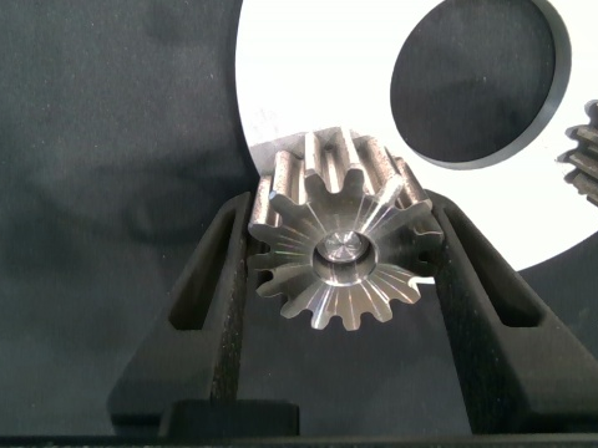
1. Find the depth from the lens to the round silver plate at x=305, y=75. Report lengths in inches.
~4.3 in
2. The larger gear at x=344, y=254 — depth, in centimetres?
~10.9 cm
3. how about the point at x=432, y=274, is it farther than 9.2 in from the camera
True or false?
false
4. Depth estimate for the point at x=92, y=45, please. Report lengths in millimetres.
~111 mm
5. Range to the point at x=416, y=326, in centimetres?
~16.2 cm
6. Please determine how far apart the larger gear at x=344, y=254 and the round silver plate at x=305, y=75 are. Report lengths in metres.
~0.049 m
